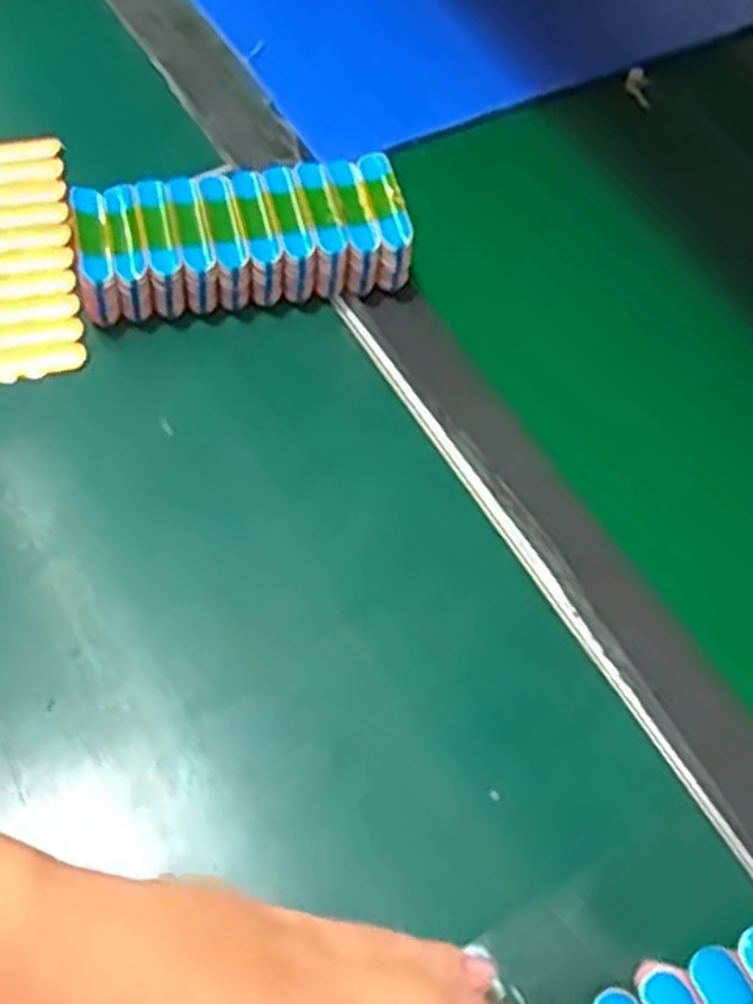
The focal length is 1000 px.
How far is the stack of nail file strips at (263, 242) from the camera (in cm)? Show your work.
Edges: (75, 259), (411, 222)
True size ≈ 16.3 cm
Apparent size = √((411 - 75)² + (259 - 222)²) = 338 px
Distance = focal length · true size / apparent size = 1000 · 16.3 / 338 = 48.2 cm
